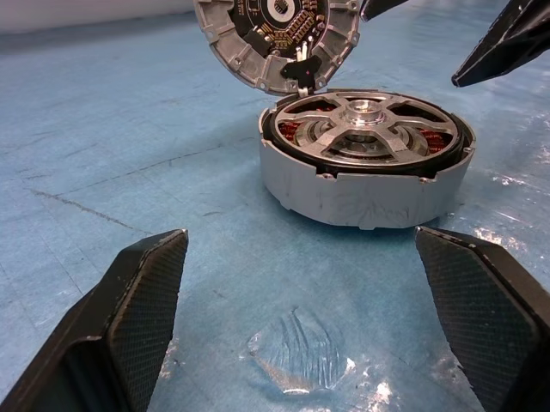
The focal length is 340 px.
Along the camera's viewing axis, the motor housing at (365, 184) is 11.9 cm out.
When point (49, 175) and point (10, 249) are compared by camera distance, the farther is point (49, 175).
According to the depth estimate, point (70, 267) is 12.8 cm from the camera.
